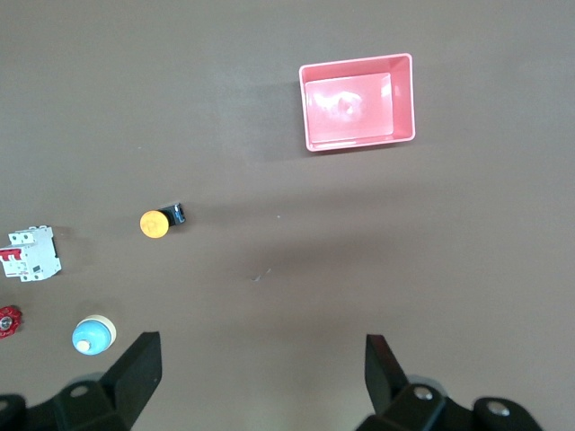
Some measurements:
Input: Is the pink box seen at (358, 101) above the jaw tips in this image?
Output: Yes.
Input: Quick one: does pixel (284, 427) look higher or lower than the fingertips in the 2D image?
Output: Pixel (284, 427) is lower in the 2D image.
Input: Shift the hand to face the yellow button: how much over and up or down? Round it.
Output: Just 17 centimetres left and 1 centimetre up.
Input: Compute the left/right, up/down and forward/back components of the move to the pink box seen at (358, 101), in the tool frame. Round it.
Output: Move 12 centimetres right, 19 centimetres up and 37 centimetres forward.
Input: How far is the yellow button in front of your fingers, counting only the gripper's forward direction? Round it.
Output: Roughly 32 centimetres.
